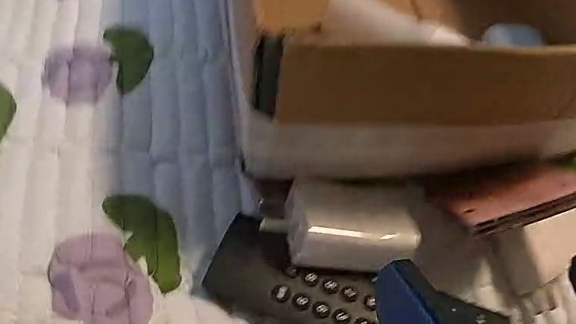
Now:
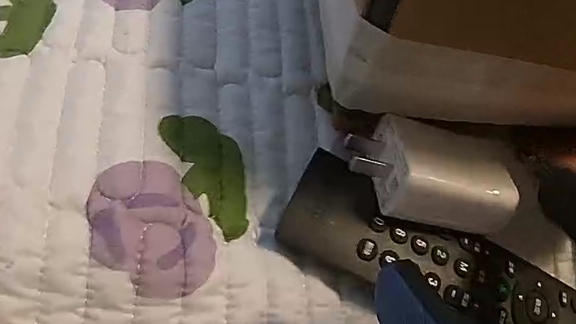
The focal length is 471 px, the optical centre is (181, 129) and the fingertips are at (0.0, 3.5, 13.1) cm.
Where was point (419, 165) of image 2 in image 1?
[320, 222]
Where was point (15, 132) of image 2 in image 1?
out of view
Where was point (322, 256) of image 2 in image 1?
[244, 301]
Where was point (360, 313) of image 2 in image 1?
out of view
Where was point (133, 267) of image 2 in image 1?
[87, 317]
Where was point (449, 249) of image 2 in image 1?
[359, 287]
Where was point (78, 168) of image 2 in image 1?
[40, 241]
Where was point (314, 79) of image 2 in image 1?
[236, 152]
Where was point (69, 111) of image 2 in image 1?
[31, 195]
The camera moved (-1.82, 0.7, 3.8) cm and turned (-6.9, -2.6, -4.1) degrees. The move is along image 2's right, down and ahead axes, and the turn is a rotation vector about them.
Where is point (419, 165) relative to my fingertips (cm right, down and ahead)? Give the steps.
Same point in image 1: (320, 222)
Lens distortion: too large to triangulate
Estimated depth ≈ 14.1 cm
Right of the camera ≈ 7.9 cm
Down from the camera ≈ 1.2 cm
Offset = (right, down, depth) - fingertips = (7.9, 1.2, 14.1) - (0.0, 3.5, 13.1) = (7.9, -2.3, 1.0) cm
Is that point where the fingertips would close? no
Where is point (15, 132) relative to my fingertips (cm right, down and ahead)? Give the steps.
Same point in image 1: out of view, so can't triangulate
Estimated depth ≈ 15.3 cm
Right of the camera ≈ -5.6 cm
Down from the camera ≈ 0.1 cm
Offset = (right, down, depth) - fingertips = (-5.6, 0.1, 15.3) - (0.0, 3.5, 13.1) = (-5.6, -3.4, 2.2) cm
Is that point where the fingertips would close? no
